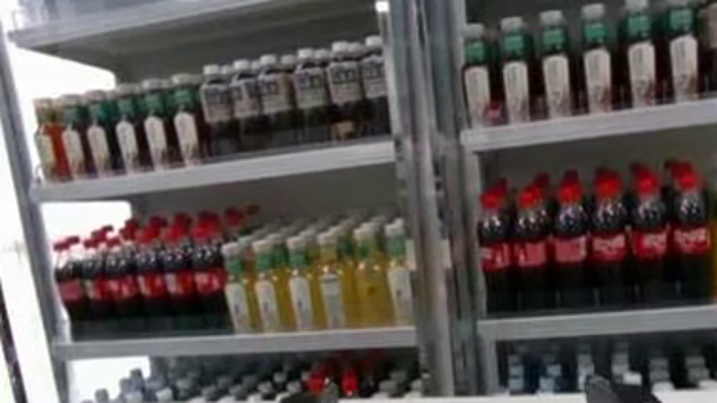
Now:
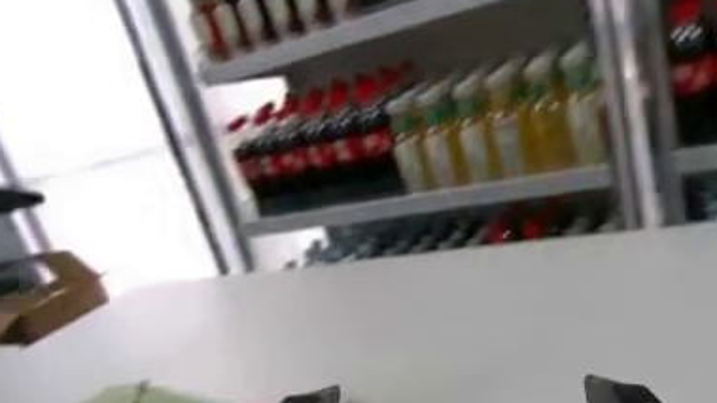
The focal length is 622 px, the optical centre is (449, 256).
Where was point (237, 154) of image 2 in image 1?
[61, 272]
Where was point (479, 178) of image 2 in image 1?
[304, 326]
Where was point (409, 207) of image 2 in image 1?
[234, 346]
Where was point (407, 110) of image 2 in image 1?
[242, 253]
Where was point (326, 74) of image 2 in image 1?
[169, 208]
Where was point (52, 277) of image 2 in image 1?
out of view
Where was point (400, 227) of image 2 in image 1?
[224, 365]
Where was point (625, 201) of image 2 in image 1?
[429, 362]
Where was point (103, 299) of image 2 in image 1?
out of view
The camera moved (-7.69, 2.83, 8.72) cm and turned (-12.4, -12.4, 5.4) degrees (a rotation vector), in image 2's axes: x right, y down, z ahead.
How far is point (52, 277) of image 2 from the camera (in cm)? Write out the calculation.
Same point in image 1: out of view, so can't triangulate
Depth by eye ≈ 280.3 cm
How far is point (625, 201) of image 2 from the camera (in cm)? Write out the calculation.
Same point in image 1: (429, 362)
Lens distortion: small
Corrected for the turn = (429, 362) rotated by (12.4, 12.4, -5.4) degrees = (568, 222)
Parallax in x = 568 - 625 = -57 px
Pixels from centre = 568 - 449 = 119 px
Depth = (focal length * move right - pixels from centre * move ahead) / parallax = (622 * (-7.69) - 119 * 8.72) / (-57) = (-4783.18 - 1037.68) / (-57) = -5820.86 / (-57) = 102.1 cm
